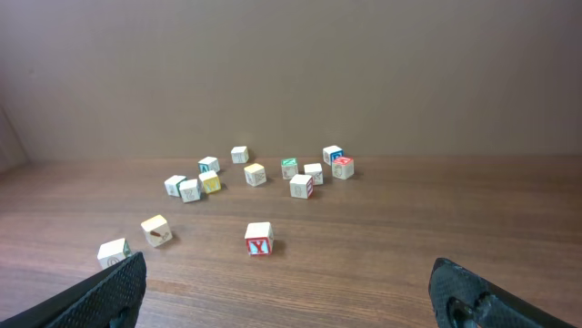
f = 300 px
> The cube located at x=259, y=240 less wide than 5 centimetres?
yes
